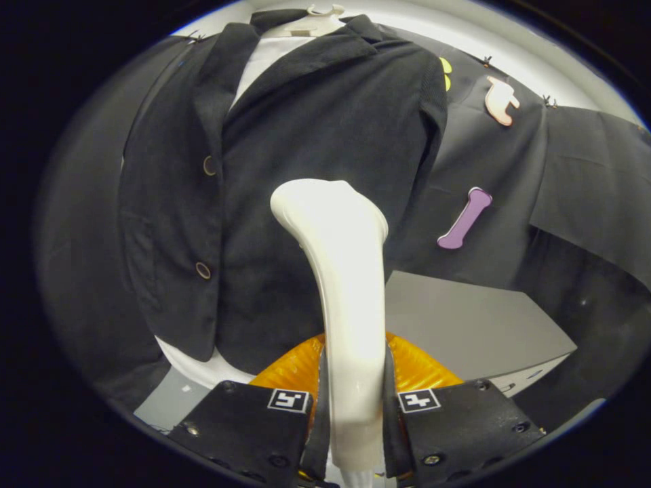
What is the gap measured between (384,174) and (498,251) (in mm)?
851

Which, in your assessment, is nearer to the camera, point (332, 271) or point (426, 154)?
point (332, 271)

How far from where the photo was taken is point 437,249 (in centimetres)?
76.2

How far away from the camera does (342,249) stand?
0.120 meters

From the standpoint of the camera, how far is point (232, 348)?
0.263 metres

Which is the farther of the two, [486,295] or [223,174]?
[486,295]

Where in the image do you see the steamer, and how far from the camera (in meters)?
(343, 285), 0.115 meters

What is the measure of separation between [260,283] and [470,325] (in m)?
0.357

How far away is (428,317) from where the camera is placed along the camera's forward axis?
12.78 inches

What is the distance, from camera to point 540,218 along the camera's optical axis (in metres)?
0.545

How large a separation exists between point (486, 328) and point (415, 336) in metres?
0.171

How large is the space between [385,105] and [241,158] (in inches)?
6.16

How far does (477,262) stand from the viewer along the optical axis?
2.526ft

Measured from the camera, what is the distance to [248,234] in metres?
0.216

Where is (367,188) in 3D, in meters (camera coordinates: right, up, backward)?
(0.040, 0.063, -0.207)

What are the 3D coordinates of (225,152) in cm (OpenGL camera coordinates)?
(-10.3, 10.4, -18.9)

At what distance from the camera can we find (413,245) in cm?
74.3

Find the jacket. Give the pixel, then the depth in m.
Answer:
(299, 169), 0.199 m

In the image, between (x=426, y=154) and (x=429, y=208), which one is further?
(x=429, y=208)
